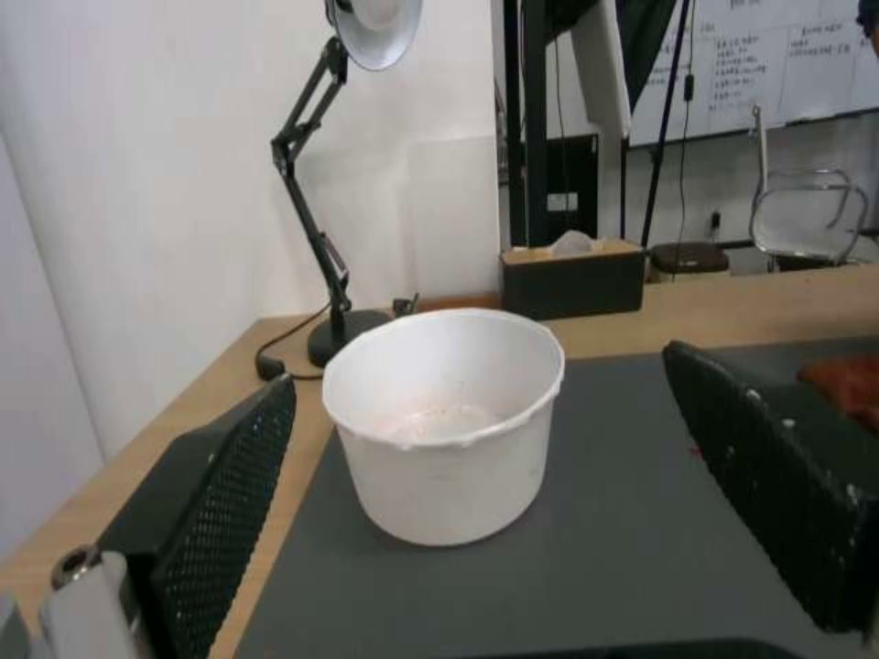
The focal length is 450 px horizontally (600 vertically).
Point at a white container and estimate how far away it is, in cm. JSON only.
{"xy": [438, 399], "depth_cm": 55.2}
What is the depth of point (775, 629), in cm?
30.8
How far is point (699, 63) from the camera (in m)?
2.220
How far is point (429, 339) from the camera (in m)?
0.549
